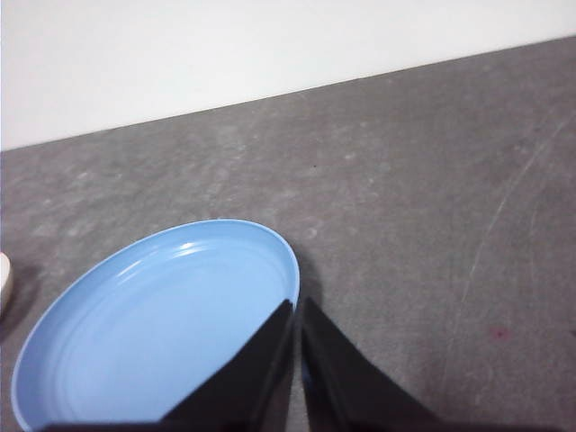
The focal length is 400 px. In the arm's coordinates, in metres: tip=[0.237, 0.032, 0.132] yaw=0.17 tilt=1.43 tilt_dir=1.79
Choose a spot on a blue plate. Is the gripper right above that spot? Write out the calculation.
Blue plate: at (145, 328)
Spot straight below the gripper: below the picture
Offset right in the picture ≈ -0.149 m
Offset up in the picture ≈ 0.130 m
Picture right, in the arm's axes = (cos(yaw), sin(yaw)) = (cos(0.17), sin(0.17)) = (0.986, 0.169)
Picture up, in the arm's axes = (-sin(yaw), cos(yaw)) = (-0.169, 0.986)
Move = offset right × picture right + offset up × picture up = -0.149 × (0.986, 0.169) + 0.130 × (-0.169, 0.986) = (-0.169, 0.103) m
New position = tip + move = (0.237, 0.032) + (-0.169, 0.103) = (0.068, 0.135) m
Distance to move = √((-0.169)² + 0.103²) = 0.198 m
Lined up (within 0.02 m)? 0.198 ≥ 0.02, so no
